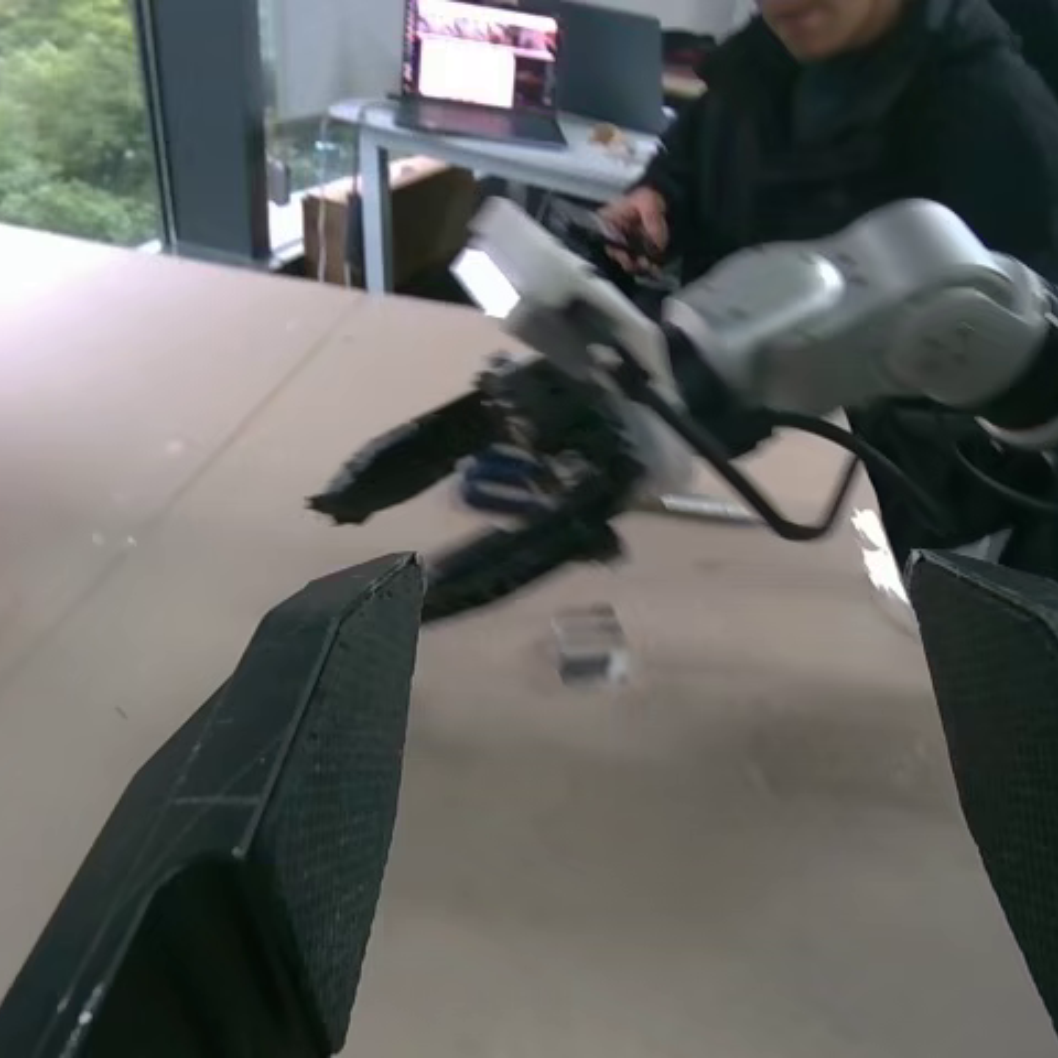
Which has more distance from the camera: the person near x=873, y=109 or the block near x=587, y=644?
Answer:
The person.
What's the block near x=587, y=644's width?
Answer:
3.0 centimeters.
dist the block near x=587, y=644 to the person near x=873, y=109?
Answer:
73.7 centimeters.
